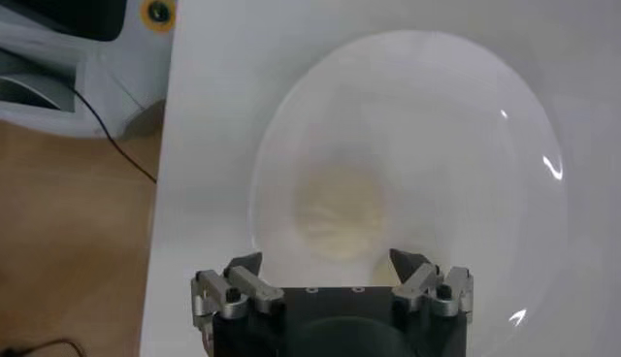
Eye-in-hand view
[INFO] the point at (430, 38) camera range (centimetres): 29
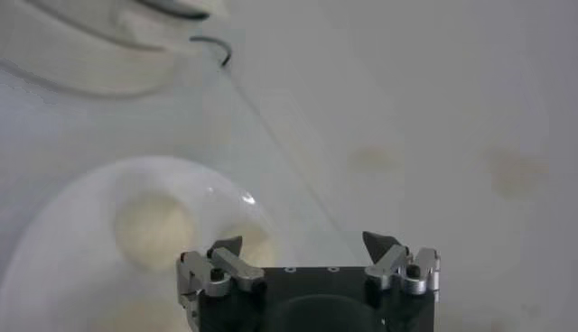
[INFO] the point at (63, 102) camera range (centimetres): 35
